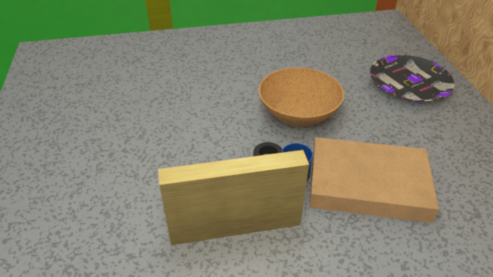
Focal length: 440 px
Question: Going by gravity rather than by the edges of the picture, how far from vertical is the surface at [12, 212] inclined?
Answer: 90°.

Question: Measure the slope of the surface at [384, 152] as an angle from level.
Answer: 0°.

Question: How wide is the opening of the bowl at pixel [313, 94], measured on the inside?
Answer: 0.150 m.

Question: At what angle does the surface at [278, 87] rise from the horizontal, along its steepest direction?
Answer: 53°.

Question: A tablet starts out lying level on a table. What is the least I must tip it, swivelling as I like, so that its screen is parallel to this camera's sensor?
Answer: 48°.

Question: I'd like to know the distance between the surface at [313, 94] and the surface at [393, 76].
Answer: 0.196 m.

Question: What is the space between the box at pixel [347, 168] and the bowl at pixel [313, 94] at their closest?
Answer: 0.034 m.

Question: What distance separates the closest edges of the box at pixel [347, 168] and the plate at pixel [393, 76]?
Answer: 0.156 m.

